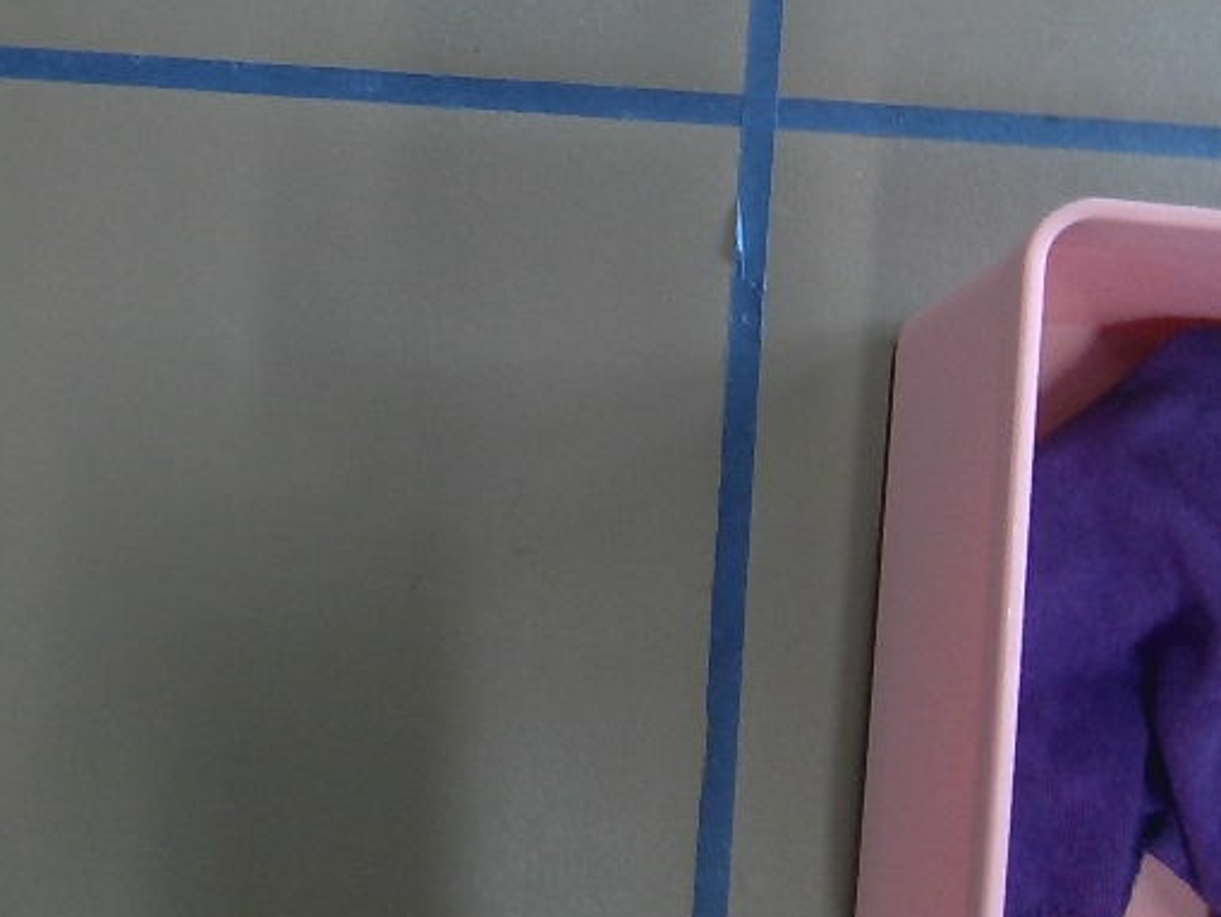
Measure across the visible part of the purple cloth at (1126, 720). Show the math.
Actual size ≈ 14.9 cm
Edge pixels: (1126, 379), (1126, 906)
Size in pixels = 906 − 379 = 527 px
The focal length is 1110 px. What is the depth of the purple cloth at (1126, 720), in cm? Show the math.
Depth = focal length × actual size / size in pixels = 1110 × 14.9 / 527 = 31.4 cm
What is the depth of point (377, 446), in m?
0.335
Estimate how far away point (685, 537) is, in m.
0.331
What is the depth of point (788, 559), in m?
0.330
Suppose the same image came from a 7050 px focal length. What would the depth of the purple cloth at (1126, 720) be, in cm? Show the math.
Depth = focal length × actual size / size in pixels = 7050 × 14.9 / 527 = 199.3 cm
